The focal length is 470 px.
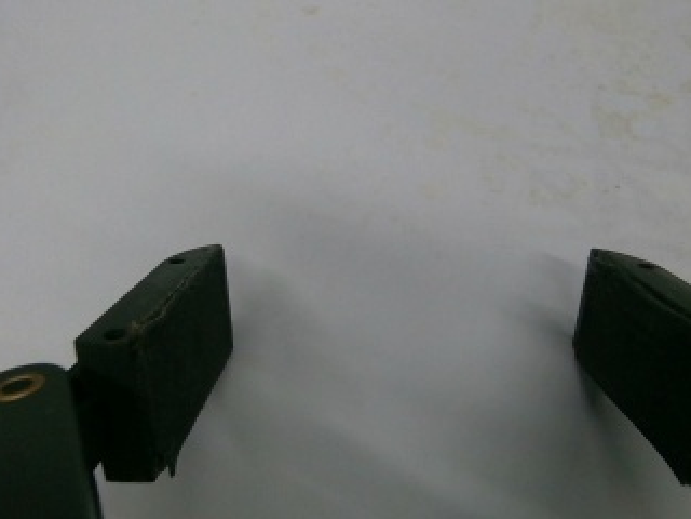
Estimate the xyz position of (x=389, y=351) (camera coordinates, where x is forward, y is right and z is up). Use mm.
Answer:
(104, 10, -20)

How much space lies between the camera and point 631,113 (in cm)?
13.5

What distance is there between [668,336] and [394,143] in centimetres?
8.4

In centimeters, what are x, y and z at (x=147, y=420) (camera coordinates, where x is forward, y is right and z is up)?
(6.5, -2.7, -2.2)

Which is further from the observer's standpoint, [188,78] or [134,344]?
[188,78]

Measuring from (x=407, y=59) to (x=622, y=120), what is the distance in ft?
0.219

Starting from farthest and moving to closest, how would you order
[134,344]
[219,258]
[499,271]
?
[499,271] → [219,258] → [134,344]

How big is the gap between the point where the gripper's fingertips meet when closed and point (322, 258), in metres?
0.020

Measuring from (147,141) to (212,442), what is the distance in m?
0.083

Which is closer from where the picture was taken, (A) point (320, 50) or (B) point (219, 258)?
(B) point (219, 258)

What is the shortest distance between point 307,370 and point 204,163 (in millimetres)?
64

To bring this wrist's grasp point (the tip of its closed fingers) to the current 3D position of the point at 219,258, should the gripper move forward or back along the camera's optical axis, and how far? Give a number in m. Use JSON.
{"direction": "back", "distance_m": 0.024}

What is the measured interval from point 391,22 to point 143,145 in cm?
8.8

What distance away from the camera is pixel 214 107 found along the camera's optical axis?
0.137m

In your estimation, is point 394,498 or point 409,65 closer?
point 394,498

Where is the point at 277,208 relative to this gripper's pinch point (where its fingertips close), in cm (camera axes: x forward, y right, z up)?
(0.9, -3.1, 1.9)

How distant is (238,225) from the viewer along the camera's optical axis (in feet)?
0.390

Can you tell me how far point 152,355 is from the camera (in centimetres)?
6.5

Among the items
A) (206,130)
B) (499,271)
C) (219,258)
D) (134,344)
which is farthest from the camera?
(206,130)

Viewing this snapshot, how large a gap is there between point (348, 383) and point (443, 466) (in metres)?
0.025

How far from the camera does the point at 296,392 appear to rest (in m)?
0.100

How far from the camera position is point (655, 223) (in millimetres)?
118

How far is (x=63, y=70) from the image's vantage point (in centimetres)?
14.4

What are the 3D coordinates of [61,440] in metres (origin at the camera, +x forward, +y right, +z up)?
(0.052, -0.031, -0.020)

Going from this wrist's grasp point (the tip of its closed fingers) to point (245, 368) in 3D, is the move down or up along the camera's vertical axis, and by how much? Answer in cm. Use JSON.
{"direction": "down", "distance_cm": 1.7}

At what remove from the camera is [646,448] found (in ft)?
0.307

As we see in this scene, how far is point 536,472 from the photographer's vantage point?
0.092 m
